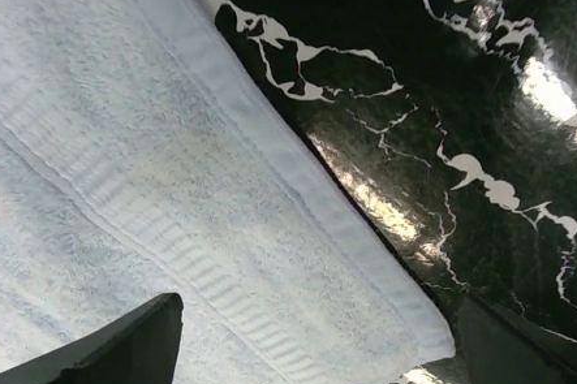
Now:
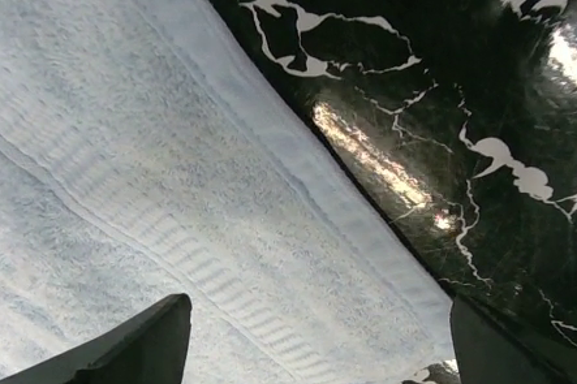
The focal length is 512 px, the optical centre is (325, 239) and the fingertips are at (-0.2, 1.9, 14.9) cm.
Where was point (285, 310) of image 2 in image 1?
[280, 314]
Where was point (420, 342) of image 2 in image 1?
[405, 344]
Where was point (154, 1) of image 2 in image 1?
[175, 35]
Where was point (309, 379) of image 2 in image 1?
[301, 383]
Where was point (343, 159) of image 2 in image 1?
[335, 173]
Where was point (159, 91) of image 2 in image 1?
[174, 111]
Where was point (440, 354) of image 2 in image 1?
[424, 356]
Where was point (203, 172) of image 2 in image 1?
[210, 184]
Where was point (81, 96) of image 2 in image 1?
[103, 116]
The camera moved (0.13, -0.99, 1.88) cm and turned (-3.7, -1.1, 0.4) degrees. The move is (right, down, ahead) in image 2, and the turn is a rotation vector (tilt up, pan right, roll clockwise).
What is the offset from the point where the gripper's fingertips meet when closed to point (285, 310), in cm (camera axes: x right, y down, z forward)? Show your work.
Same point in image 1: (280, 314)
Lens distortion: small
With the camera's turn undone = (280, 314) rotated by (3.7, 1.1, -0.4) degrees = (291, 281)
Shift in y = 281 - 310 = -29 px
Pixels from centre = 281 - 239 = 42 px
Depth = (focal length × move down - pixels from centre × move ahead) / shift = (512 × (-0.99) - 42 × 1.88) / (-29) = (-506.88 - 78.96) / (-29) = -585.84 / (-29) = 20.2 cm
Right of the camera = (x - centre x) × depth / focal length = (285 - 325) × 20.2 / 512 = -1.6 cm
Down from the camera = (y - centre y) × depth / focal length = (310 - 239) × 20.2 / 512 = 2.8 cm
From the fingertips = (right, down, depth) - fingertips = (-1.6, 2.8, 20.2) - (-0.2, 1.9, 14.9) = (-1.4, 0.9, 5.3) cm
Between the fingers? no
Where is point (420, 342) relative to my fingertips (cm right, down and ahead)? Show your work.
Same point in image 1: (405, 344)
Lens distortion: small
With the camera's turn undone = (405, 344) rotated by (3.7, 1.1, -0.4) degrees = (415, 310)
Shift in y = 310 - 342 = -32 px
Pixels from centre = 310 - 239 = 71 px
Depth = (focal length × move down - pixels from centre × move ahead) / shift = (512 × (-0.99) - 71 × 1.88) / (-32) = (-506.88 - 133.48) / (-32) = -640.36 / (-32) = 20.0 cm
Right of the camera = (x - centre x) × depth / focal length = (420 - 325) × 20.0 / 512 = 3.7 cm
Down from the camera = (y - centre y) × depth / focal length = (342 - 239) × 20.0 / 512 = 4.0 cm
From the fingertips = (right, down, depth) - fingertips = (3.7, 4.0, 20.0) - (-0.2, 1.9, 14.9) = (3.9, 2.1, 5.1) cm
Between the fingers? no
